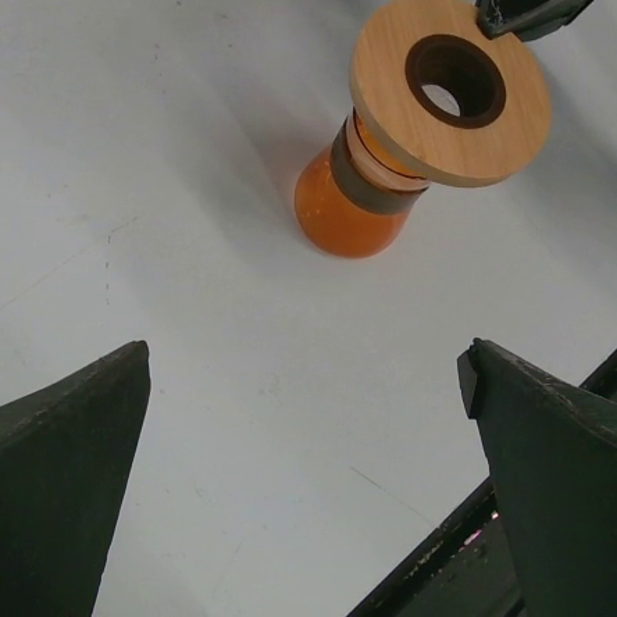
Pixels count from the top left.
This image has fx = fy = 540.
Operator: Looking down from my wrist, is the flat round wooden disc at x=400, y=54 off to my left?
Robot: no
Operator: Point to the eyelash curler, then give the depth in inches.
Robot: no eyelash curler visible
